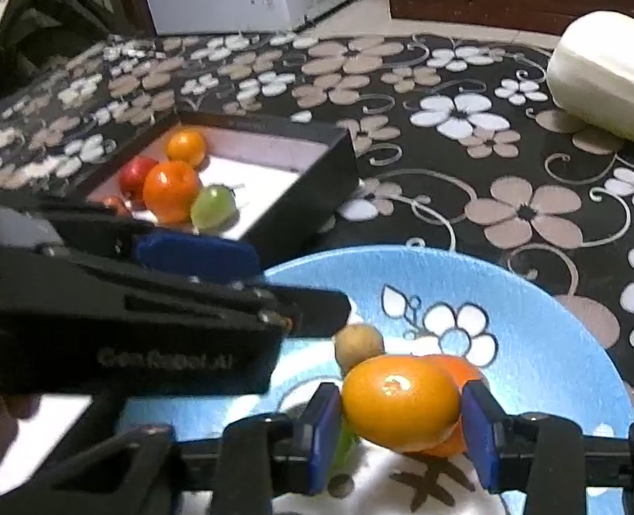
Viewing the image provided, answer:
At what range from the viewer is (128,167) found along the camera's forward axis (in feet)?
1.23

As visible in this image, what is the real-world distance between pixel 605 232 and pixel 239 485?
0.27 meters

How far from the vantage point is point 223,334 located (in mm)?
126

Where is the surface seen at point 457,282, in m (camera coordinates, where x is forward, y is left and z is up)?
(0.237, -0.064, -0.012)

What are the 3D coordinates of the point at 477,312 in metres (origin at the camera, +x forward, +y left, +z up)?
(0.231, -0.072, -0.025)

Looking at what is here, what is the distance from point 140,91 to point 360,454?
51.5 cm

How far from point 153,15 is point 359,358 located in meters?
2.43

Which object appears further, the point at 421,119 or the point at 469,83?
the point at 469,83

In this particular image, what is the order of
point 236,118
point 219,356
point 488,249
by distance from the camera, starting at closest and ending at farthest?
point 219,356 → point 488,249 → point 236,118

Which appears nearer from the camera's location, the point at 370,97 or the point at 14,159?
the point at 370,97

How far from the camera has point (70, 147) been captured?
1.703ft

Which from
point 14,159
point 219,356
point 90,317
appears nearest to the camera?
point 90,317

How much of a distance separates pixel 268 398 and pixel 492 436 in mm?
156

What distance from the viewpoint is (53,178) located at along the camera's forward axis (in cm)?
47.6

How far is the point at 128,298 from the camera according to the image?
120 millimetres

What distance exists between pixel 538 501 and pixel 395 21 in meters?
2.04

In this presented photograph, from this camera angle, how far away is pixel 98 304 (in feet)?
0.36

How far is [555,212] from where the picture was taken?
11.61 inches

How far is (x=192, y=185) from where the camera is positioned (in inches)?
13.47

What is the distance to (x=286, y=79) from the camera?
1.677 feet

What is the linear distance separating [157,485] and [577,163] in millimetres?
337

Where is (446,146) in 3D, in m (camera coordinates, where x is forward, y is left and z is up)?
(0.368, -0.091, 0.080)

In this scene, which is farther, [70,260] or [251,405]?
[251,405]
